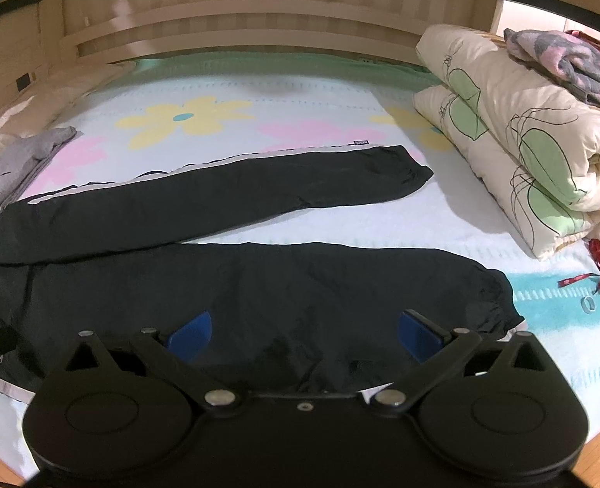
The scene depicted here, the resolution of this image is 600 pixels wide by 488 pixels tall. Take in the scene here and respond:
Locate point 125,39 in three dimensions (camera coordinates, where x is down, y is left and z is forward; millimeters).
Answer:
(-894, 766, 854)

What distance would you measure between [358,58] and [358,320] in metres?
1.145

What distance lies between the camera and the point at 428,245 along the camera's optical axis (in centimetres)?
34.2

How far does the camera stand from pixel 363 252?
299 mm

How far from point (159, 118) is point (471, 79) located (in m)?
0.661

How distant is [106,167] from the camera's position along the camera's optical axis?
0.429 m

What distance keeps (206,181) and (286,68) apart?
73.4 centimetres

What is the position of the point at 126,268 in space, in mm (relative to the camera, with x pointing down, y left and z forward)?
(23, 177, 258)

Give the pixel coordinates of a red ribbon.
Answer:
(599,264)

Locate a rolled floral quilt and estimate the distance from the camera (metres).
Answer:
(517, 124), 0.326 metres

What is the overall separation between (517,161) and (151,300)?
1.827 feet

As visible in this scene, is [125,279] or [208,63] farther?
[208,63]

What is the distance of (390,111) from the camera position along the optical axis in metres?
0.666

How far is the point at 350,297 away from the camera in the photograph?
0.263m

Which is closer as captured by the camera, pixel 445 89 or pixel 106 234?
pixel 106 234

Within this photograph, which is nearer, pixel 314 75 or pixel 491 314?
pixel 491 314

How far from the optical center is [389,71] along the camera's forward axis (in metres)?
0.963

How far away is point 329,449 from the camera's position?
0.141 ft

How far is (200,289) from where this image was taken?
0.841 ft
